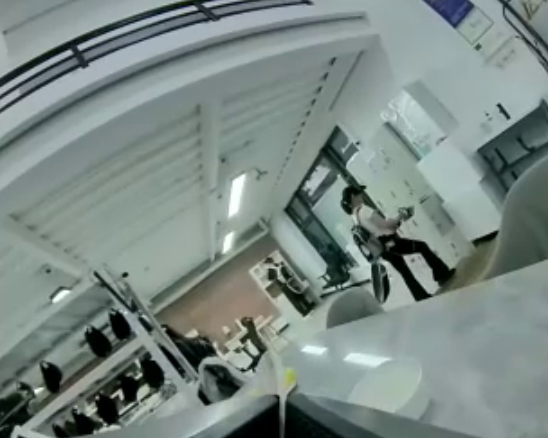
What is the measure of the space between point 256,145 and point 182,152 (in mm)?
1264

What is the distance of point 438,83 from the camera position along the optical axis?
2.421 metres

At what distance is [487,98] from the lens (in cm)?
208.5

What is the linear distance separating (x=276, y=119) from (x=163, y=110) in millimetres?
2022

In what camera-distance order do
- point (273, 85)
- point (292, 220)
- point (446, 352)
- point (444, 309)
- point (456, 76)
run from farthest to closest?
point (292, 220) → point (273, 85) → point (456, 76) → point (444, 309) → point (446, 352)

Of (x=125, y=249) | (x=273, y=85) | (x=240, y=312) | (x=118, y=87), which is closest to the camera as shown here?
(x=118, y=87)

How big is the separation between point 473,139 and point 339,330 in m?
2.630

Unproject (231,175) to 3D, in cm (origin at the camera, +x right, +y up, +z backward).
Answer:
(-61.0, 62.9, -393.5)

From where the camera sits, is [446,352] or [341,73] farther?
[341,73]

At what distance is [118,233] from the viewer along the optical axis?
307.1cm

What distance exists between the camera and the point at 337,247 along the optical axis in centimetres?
450.4

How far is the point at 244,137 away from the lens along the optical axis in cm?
343.8

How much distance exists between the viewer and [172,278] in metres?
4.362

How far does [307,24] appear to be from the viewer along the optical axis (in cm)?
238.7

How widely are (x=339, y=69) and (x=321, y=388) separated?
3.615m

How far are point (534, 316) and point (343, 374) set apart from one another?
336 millimetres

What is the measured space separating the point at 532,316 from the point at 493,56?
2798 millimetres

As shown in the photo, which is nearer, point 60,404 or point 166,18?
point 60,404

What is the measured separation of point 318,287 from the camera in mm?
4495

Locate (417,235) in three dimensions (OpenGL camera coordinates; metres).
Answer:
(1.738, -0.162, -3.057)

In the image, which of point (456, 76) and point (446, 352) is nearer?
point (446, 352)

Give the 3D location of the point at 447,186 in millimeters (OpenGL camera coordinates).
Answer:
(1695, 362, -2403)

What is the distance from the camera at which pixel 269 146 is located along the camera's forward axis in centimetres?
410.7
